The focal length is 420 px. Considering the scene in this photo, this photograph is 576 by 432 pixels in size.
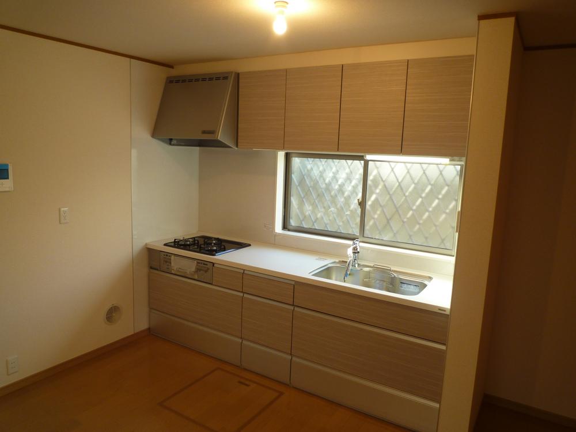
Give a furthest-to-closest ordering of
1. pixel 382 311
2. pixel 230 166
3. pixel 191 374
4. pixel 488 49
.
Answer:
pixel 230 166
pixel 191 374
pixel 382 311
pixel 488 49

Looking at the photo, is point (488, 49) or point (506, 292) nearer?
point (488, 49)

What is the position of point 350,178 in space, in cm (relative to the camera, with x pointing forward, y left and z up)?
(338, -51, 31)

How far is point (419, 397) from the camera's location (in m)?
2.47

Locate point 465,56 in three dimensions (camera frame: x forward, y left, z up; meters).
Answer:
(2.46, -1.04, 0.94)

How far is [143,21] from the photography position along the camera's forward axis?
2.40m

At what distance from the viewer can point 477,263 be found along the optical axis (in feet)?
7.06

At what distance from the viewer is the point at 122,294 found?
3484 mm

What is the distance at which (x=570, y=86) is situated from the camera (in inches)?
98.7

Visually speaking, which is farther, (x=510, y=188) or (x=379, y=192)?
(x=379, y=192)

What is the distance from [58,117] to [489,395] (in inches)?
141

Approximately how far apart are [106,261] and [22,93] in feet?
4.41

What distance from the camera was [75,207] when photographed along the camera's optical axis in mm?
3059

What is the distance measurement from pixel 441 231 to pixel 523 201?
56 centimetres

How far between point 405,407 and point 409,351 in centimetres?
36

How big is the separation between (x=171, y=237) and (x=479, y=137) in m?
2.75

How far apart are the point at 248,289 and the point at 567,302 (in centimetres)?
209

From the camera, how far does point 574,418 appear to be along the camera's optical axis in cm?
270

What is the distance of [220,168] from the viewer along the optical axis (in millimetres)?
3893

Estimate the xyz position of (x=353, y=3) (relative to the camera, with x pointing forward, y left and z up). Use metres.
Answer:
(2.00, -0.31, 1.02)

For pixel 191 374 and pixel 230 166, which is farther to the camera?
pixel 230 166

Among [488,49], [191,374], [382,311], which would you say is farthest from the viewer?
[191,374]

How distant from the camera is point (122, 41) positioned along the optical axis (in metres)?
2.86
